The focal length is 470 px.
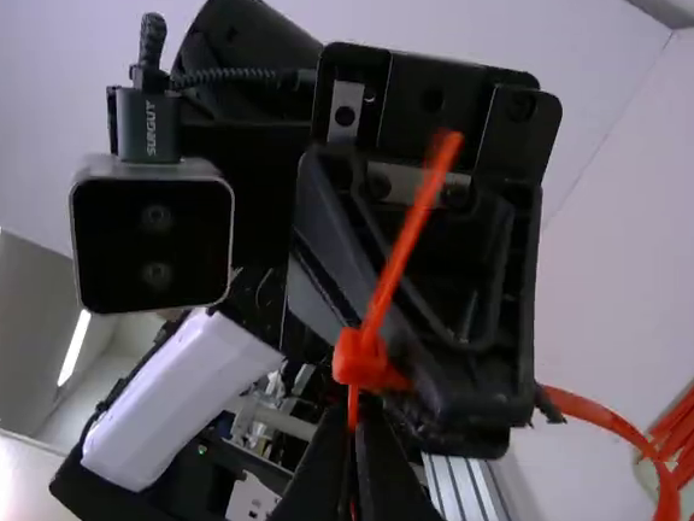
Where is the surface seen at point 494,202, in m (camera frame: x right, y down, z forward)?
(0.038, -0.015, 0.120)

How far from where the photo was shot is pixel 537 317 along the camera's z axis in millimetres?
729

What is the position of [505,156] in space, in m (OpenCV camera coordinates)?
(0.043, -0.028, 0.127)

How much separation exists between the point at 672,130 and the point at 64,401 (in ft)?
15.80

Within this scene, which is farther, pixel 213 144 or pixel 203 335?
pixel 203 335

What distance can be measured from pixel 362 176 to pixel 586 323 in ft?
2.00

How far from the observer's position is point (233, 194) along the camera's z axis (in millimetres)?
135

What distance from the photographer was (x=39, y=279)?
11.326 feet

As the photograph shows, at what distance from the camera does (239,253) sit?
0.15 m

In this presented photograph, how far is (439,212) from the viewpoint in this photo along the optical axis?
0.399ft

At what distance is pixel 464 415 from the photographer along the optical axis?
0.232 feet

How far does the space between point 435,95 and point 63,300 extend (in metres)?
4.39

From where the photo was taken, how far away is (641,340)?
532 mm

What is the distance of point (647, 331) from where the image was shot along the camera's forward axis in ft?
1.74

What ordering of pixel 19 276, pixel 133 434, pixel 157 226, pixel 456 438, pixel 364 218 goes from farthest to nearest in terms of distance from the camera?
pixel 19 276
pixel 133 434
pixel 157 226
pixel 364 218
pixel 456 438

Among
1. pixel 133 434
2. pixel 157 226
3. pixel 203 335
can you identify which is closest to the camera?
pixel 157 226

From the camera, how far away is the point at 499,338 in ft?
0.28

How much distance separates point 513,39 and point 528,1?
53 millimetres

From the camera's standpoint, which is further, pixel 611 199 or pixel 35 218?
pixel 35 218

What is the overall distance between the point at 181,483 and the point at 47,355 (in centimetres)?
425.8

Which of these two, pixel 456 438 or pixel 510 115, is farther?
pixel 510 115

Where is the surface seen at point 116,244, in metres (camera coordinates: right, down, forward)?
(-0.061, -0.004, 0.126)

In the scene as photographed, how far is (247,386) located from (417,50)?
593mm
